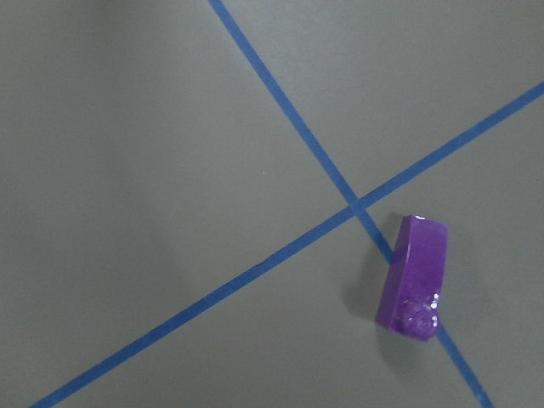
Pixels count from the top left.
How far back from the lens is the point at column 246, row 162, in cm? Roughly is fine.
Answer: 34 cm.
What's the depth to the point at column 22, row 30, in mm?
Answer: 358 mm.
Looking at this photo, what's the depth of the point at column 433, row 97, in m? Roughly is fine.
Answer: 0.35 m.
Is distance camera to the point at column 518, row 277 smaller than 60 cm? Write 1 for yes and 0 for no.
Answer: 1
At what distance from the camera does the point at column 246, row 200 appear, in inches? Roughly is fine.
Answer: 13 in.
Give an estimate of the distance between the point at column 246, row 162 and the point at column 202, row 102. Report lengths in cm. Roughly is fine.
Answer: 7 cm.
